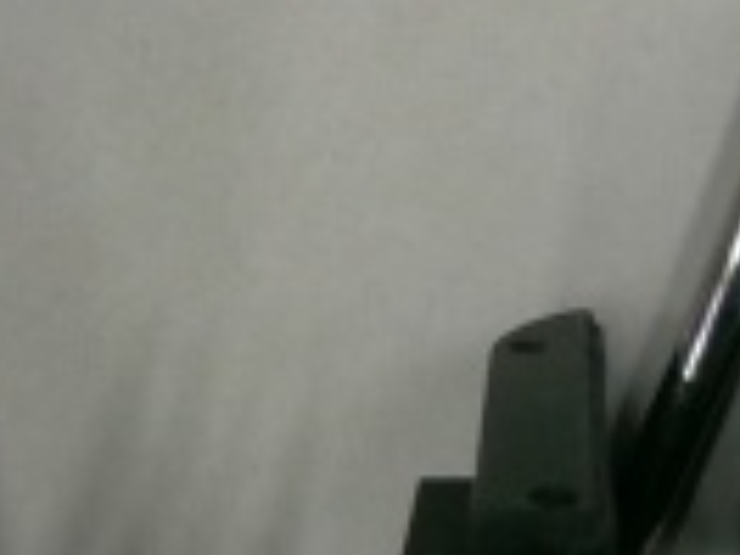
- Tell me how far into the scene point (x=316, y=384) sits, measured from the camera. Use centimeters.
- 11.3cm
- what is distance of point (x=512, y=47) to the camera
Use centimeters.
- 10.8cm
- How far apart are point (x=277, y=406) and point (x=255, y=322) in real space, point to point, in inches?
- 0.3in
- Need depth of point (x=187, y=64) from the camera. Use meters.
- 0.114m
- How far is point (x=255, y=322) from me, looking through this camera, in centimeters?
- 11.4cm
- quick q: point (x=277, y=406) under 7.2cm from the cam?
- No
